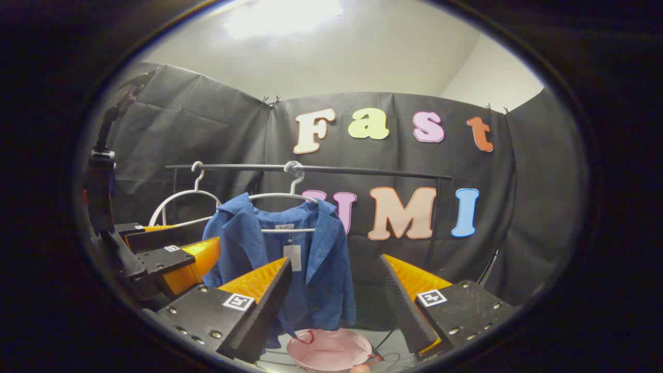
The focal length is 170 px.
Query: What's the length of the vector from point (268, 145) to point (347, 209)? (Unit: cm) Leave out the unit.
Result: 78.9
Query: What depth would a depth sensor at the camera report for point (347, 209)? (Unit: cm) Leave out the unit.
Result: 84.8
Query: Am I right that point (293, 307) is closer to the camera than point (284, 277), or not?
Result: no
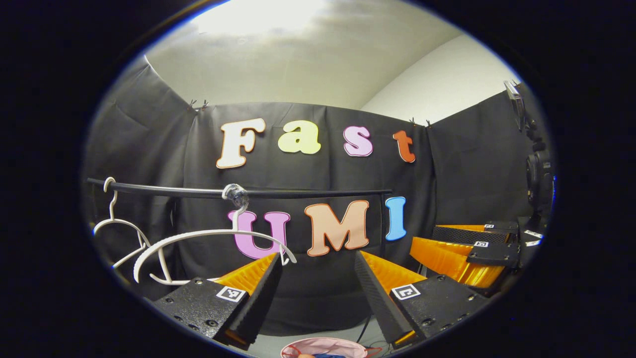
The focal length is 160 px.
Query: What's the length of the vector from the black rail near (298, 193) to the stand near (198, 193)? (Unit: cm) Leave out the unit.
Result: 18.6
Query: What depth would a depth sensor at the camera report for the black rail near (298, 193)? (Unit: cm) Leave out the unit.
Result: 30.8
Query: Am I right that the stand near (198, 193) is closer to the camera than point (353, 133), or not?
Result: yes
